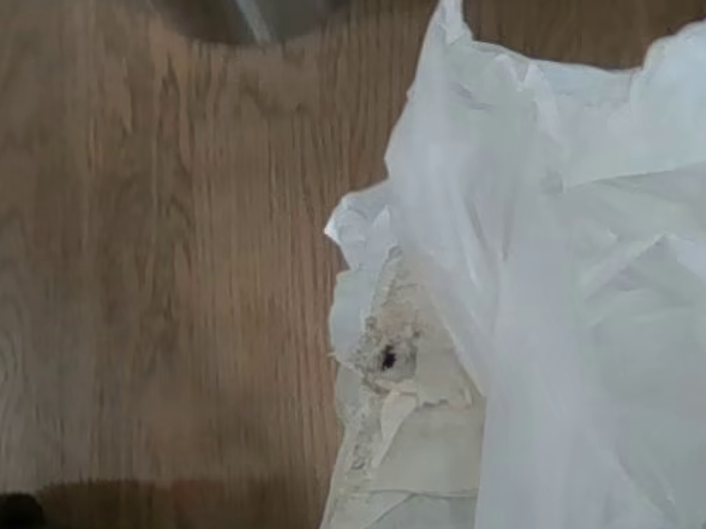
Input: Please report the distance between the lens and the spot at pixel column 349, row 148.
Output: It's roughly 737 mm from the lens.
Input: How far into the scene is the spot at pixel column 308, row 495, counting from the camera?
Output: The camera is 705 mm from the spot at pixel column 308, row 495.
Input: Say the depth of the spot at pixel column 120, row 219.
Output: About 746 mm from the camera.
Input: distance camera the spot at pixel column 54, row 9
Output: Close to 777 mm.
Input: Not the pixel distance, the real one: how far is the spot at pixel column 285, row 141 from the spot at pixel column 54, row 9?
Output: My estimate is 228 mm.
Input: distance camera the spot at pixel column 110, row 330
Output: Roughly 734 mm from the viewpoint.
Input: In three-dimensional space, how far apart are the spot at pixel column 110, row 330 and the spot at pixel column 349, row 148?
Output: I get 240 mm.
